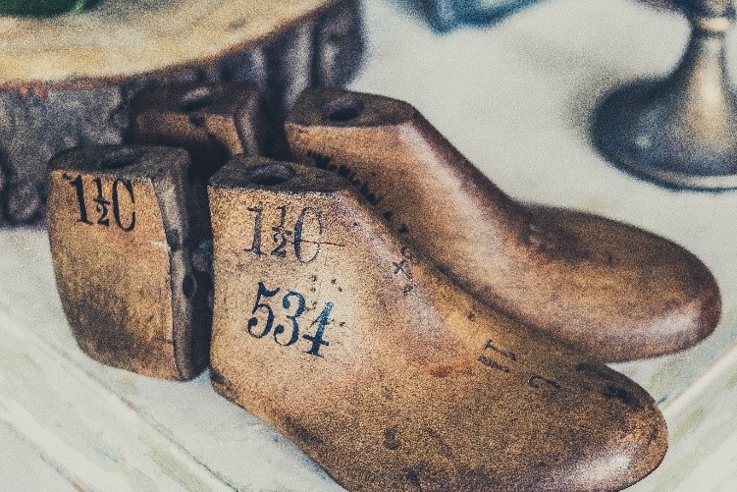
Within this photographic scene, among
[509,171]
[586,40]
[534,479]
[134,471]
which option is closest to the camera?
[534,479]

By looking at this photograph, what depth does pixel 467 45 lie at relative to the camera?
77 cm

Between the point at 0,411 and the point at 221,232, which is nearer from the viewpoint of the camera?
the point at 221,232

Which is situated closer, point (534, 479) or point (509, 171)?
point (534, 479)

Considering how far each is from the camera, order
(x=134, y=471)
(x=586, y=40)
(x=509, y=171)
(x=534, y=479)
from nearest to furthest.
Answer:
(x=534, y=479)
(x=134, y=471)
(x=509, y=171)
(x=586, y=40)

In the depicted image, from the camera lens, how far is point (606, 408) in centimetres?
42

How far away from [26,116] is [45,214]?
0.06 m

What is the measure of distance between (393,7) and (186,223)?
0.39 meters

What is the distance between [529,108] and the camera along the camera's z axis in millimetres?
700

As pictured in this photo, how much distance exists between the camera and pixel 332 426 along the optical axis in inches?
17.3

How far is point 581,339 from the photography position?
0.50m

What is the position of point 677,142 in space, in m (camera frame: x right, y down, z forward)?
(0.19, -0.06, 0.63)

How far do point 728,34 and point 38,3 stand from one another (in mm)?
438

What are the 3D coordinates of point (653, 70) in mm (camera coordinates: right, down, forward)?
(203, -126, 738)

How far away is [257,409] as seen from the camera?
46cm

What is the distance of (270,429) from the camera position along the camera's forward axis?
0.48 m

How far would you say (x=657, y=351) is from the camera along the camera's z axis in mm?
499

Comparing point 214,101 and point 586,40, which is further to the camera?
point 586,40

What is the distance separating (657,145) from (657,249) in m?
0.13

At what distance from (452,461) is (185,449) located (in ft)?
0.43

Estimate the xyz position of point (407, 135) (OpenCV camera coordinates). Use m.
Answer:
(0.02, -0.05, 0.47)

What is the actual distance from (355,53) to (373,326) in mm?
311

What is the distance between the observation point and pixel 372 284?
0.43m
